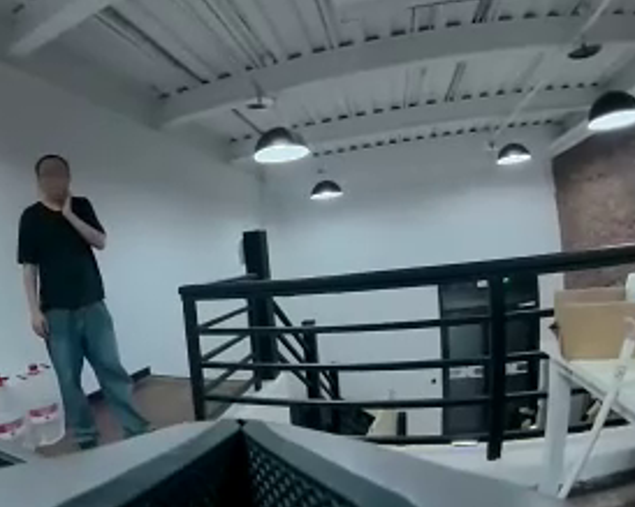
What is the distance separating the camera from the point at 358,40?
305.7 cm

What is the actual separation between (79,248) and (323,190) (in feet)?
13.762

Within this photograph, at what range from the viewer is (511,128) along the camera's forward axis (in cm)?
619.9

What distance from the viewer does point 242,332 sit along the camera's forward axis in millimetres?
1639

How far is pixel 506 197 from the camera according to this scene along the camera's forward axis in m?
6.260

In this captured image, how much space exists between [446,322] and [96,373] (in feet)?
6.304

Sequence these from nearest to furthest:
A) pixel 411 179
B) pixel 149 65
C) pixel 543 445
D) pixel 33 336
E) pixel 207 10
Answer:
pixel 543 445, pixel 33 336, pixel 207 10, pixel 149 65, pixel 411 179

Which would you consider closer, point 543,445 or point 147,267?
point 543,445

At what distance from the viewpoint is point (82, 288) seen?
1.698 meters

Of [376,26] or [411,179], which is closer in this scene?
[376,26]

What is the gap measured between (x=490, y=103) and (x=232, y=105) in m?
3.623

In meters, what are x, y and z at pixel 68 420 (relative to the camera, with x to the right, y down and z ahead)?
(-1.429, 1.013, 1.620)

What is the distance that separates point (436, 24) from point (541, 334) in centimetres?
591.6

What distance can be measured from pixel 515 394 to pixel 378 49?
296.8 cm

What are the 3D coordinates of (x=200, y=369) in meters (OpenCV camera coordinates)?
(-0.589, 0.605, 1.683)

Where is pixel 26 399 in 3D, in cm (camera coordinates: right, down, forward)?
(-177.1, 94.3, 162.3)

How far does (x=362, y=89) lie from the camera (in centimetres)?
416.7

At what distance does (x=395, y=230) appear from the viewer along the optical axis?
257.39 inches

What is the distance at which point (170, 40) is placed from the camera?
2.525m

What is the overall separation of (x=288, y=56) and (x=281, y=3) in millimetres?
806

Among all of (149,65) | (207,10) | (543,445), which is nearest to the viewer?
(543,445)

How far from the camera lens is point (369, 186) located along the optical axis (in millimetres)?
6623

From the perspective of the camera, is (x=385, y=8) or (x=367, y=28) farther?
(x=367, y=28)
